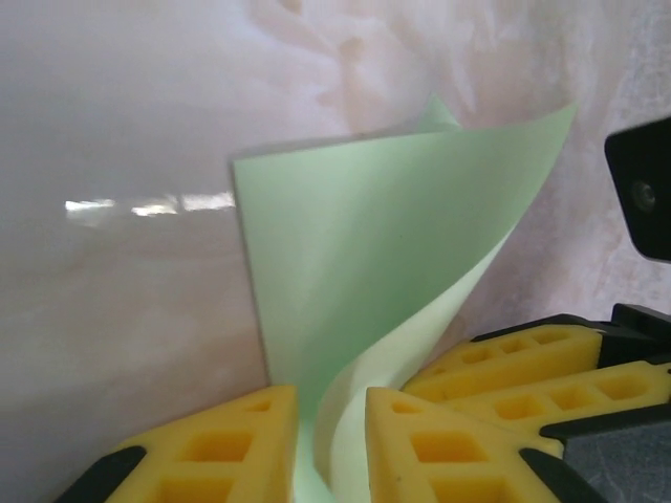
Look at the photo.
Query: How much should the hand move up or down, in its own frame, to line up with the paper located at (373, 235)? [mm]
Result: up: 31 millimetres
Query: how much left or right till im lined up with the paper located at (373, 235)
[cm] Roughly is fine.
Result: right: 1 centimetre
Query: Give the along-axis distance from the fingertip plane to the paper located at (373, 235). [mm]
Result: ~26 millimetres
